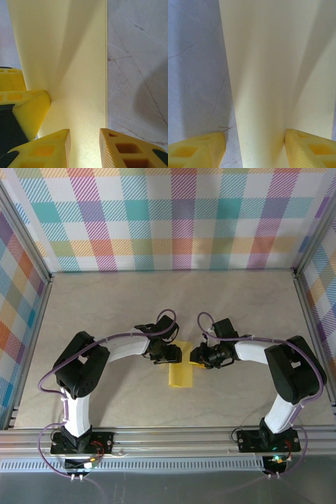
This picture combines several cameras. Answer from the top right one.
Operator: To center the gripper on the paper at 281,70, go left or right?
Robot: Right.
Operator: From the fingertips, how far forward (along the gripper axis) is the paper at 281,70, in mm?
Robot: That'd be 17 millimetres.
